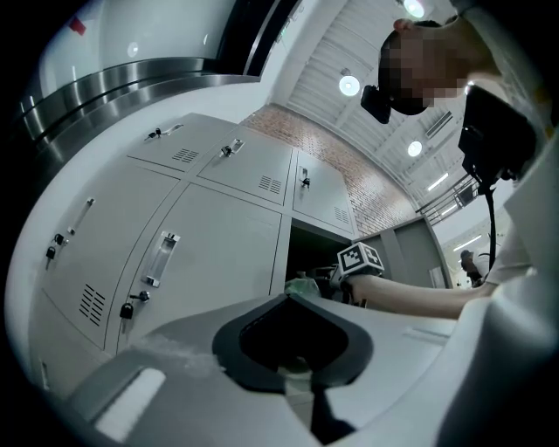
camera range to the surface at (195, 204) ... 10 in
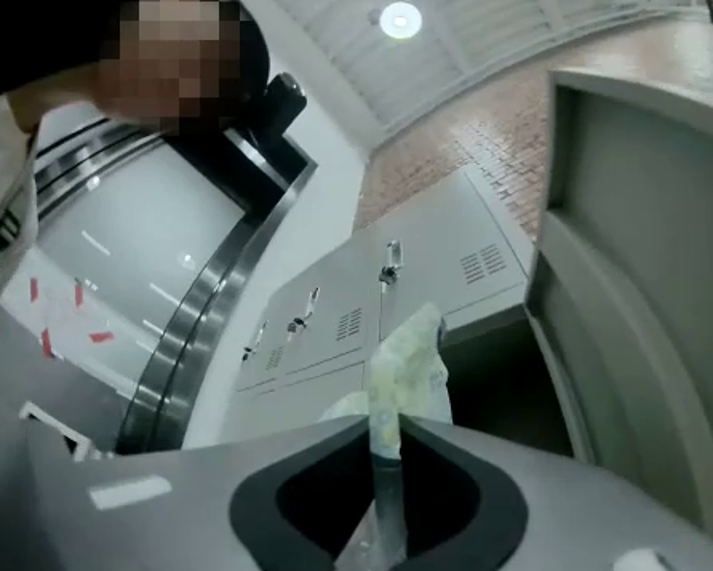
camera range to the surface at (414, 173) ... 69 in
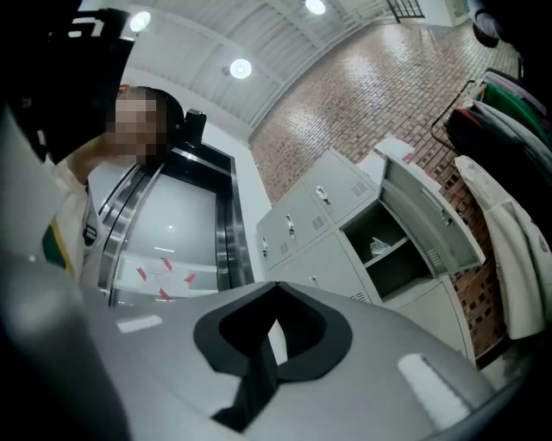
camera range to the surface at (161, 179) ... 39 in
